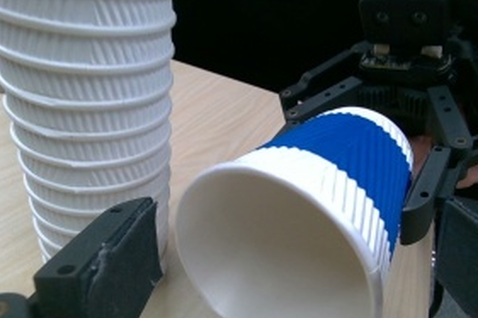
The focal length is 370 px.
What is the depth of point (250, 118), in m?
0.494
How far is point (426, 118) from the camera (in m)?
0.191
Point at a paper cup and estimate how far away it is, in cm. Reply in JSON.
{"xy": [288, 213], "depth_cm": 12.0}
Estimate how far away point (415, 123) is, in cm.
19.8
